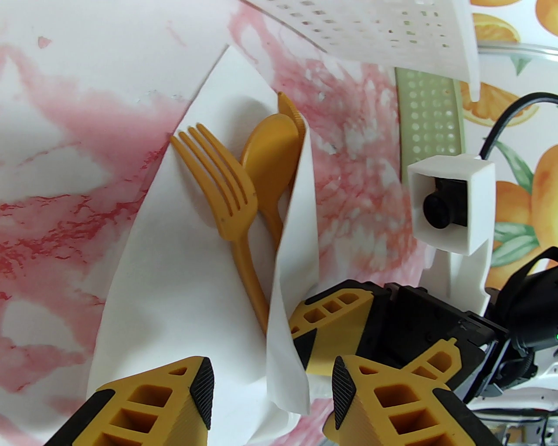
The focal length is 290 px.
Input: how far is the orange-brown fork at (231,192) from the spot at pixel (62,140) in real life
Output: Measured point to point, the spot at pixel (62,140) and the orange-brown fork at (231,192) are 68 mm apart.
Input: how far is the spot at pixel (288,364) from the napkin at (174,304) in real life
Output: Measured point to point, the napkin at (174,304) and the spot at pixel (288,364) are 58 mm apart.
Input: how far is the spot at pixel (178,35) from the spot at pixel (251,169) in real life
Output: Measured point to point, the spot at pixel (251,169) and the spot at pixel (178,35) are 69 mm apart.
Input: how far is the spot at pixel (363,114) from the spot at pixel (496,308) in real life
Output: Measured point to point, the spot at pixel (496,308) and the spot at pixel (363,114) are 197 mm apart.
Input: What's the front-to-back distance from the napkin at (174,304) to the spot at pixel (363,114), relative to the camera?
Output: Along the optical axis, the spot at pixel (363,114) is offset behind the napkin at (174,304) by 133 mm.
